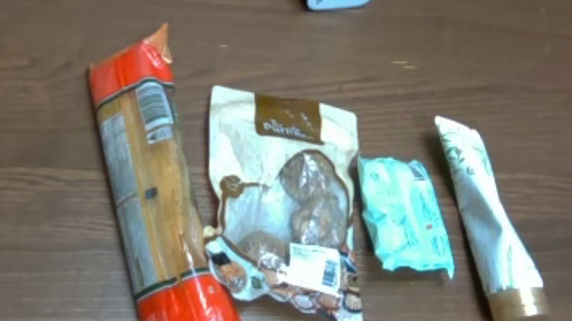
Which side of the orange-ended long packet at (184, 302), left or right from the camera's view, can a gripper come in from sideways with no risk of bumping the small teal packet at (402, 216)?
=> left
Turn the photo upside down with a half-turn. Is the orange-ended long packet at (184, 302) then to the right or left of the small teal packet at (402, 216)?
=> right
